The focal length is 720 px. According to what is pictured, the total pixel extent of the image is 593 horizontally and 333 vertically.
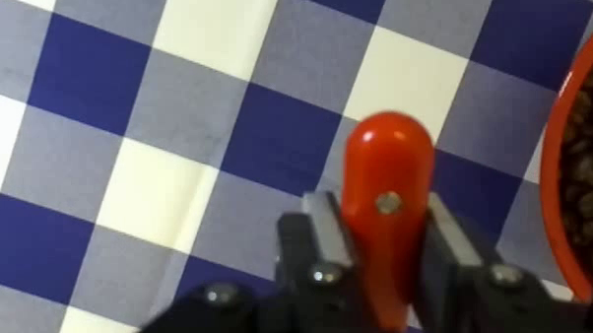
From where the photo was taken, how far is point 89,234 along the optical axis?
0.317 meters

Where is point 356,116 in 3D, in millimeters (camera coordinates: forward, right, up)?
(320, 26, 22)

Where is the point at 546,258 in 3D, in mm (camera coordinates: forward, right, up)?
(344, 114, -42)

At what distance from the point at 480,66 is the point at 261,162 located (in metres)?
0.104

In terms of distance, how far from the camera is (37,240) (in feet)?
1.033

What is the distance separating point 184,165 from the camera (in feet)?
1.033

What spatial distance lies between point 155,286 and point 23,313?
0.203 ft

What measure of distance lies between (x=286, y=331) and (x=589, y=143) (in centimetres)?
22.4

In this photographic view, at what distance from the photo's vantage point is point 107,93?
0.999 feet

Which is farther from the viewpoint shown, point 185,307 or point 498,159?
point 498,159

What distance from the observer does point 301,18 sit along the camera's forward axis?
12.14 inches

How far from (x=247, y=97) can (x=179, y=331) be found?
210mm

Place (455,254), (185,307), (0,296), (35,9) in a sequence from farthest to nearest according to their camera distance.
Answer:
(0,296), (35,9), (455,254), (185,307)

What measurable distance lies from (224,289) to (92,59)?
0.678 ft

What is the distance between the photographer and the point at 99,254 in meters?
0.319

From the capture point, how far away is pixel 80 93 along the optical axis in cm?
30.3

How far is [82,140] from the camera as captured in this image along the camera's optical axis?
30.8cm

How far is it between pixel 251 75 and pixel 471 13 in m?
0.098

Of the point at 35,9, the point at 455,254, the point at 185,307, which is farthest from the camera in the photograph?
the point at 35,9

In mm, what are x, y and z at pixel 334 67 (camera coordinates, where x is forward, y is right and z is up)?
(314, 16, 43)

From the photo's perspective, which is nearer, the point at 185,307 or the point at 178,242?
the point at 185,307

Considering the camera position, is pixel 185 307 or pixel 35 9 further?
pixel 35 9

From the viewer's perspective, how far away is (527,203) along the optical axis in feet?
1.106
